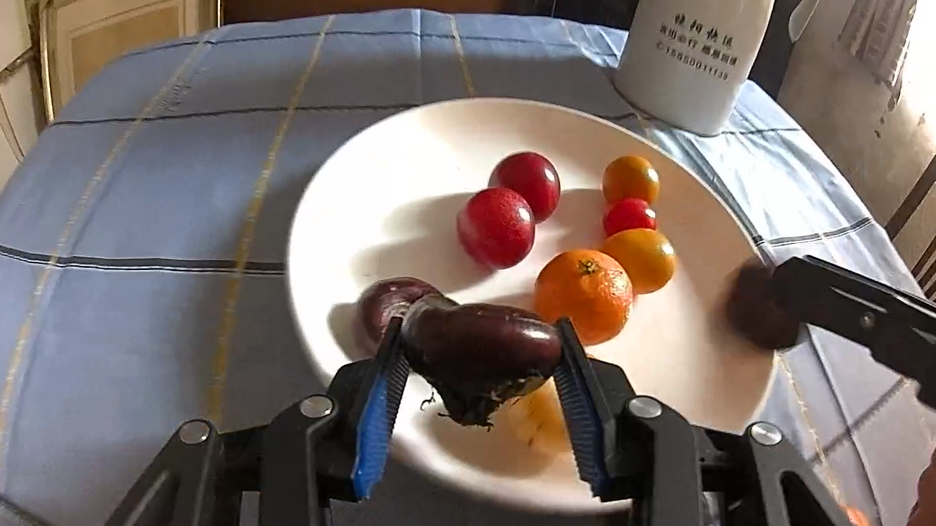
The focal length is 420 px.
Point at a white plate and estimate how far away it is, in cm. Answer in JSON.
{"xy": [377, 212], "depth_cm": 22.3}
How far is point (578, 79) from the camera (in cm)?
41.6
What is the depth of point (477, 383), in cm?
9.5
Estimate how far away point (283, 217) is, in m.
0.227
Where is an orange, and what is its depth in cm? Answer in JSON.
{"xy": [584, 286], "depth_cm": 16.7}
